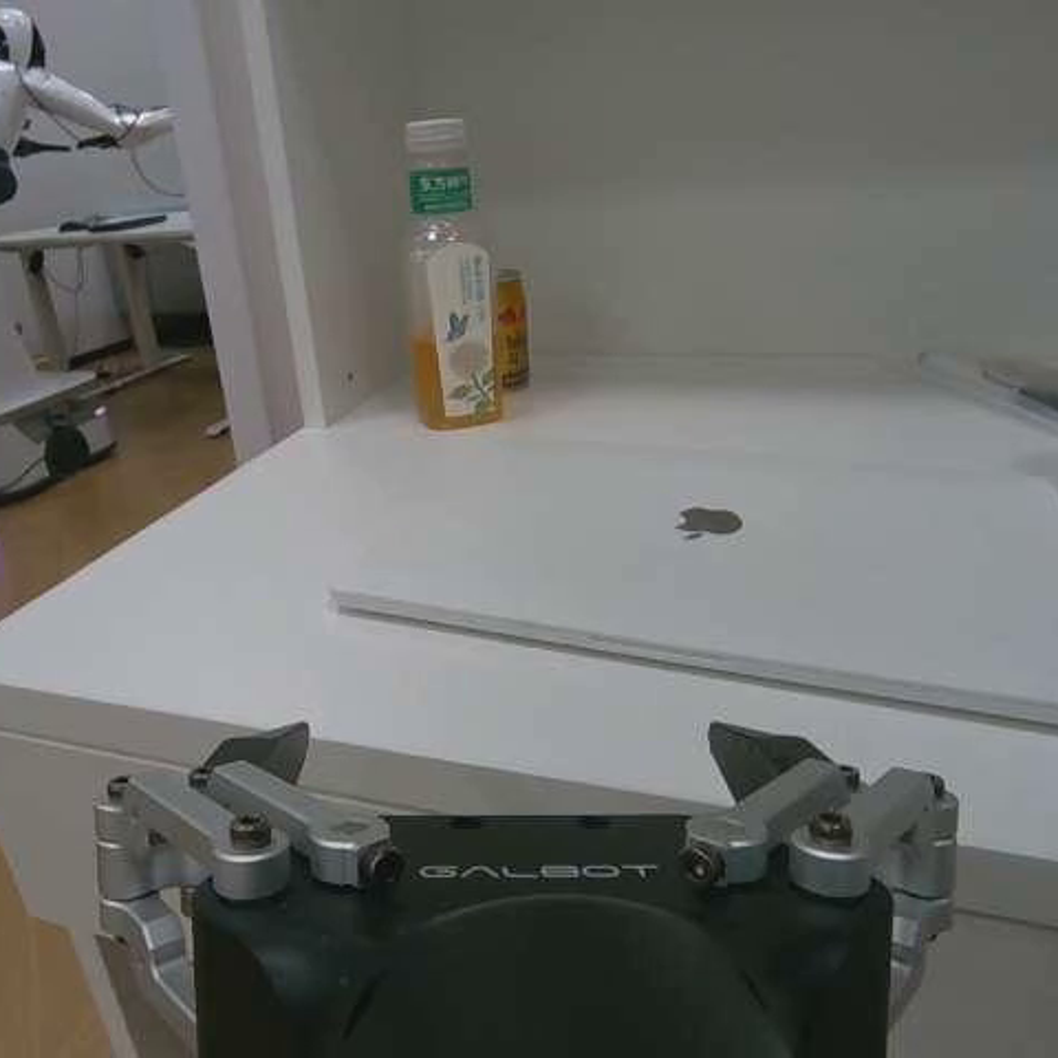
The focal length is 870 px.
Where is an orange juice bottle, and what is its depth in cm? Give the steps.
Pixel: (450, 265)
Edges: (439, 119), (458, 427)
Apparent size = sqrt((458 - 439)**2 + (427 - 119)**2) = 309 px
Real size ~ 20.2 cm
Depth = focal length * real size / apparent size = 870 * 20.2 / 309 = 56.9 cm
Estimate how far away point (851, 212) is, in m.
0.688
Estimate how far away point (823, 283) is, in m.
0.718
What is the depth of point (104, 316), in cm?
441.9
